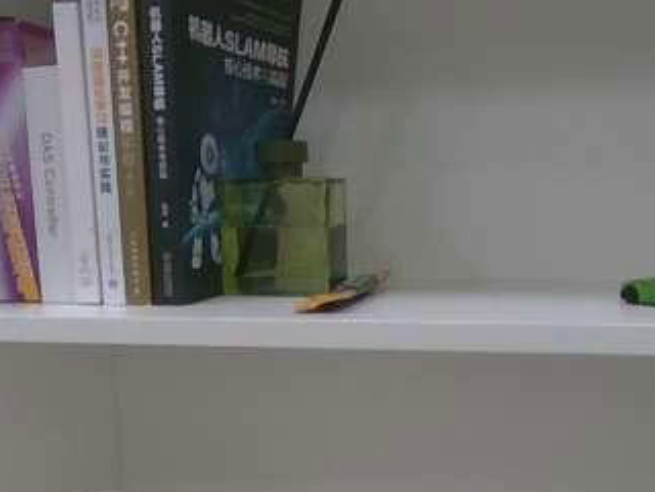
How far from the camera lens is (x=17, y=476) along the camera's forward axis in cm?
63.9

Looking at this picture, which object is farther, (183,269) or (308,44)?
(308,44)

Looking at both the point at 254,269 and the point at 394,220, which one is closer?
the point at 254,269

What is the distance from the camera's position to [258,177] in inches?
27.05

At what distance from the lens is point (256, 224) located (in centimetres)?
62.3

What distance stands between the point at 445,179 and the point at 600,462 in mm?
287

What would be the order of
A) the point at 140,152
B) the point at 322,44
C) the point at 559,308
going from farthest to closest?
1. the point at 322,44
2. the point at 140,152
3. the point at 559,308

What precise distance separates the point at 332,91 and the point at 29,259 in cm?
29.6

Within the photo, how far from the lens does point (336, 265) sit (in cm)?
62.5

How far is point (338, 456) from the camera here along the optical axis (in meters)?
0.750

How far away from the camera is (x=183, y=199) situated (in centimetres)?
57.6

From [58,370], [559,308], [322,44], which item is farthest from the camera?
[58,370]

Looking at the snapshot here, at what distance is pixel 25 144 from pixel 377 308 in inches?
11.17

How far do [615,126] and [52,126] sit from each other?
0.443 metres

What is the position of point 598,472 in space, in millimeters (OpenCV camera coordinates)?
(243, 202, 692)

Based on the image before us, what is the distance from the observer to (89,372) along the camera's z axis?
75.0 centimetres

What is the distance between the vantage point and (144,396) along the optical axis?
0.793 metres

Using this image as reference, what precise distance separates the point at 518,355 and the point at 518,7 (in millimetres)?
295

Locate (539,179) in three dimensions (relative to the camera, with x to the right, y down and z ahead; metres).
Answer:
(0.181, -0.056, 0.690)

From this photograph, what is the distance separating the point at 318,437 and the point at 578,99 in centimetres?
38.2

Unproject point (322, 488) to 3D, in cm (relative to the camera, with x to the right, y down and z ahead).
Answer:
(-0.5, 23.4, 75.6)

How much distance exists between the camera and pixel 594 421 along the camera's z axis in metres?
0.691

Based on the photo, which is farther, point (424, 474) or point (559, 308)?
point (424, 474)
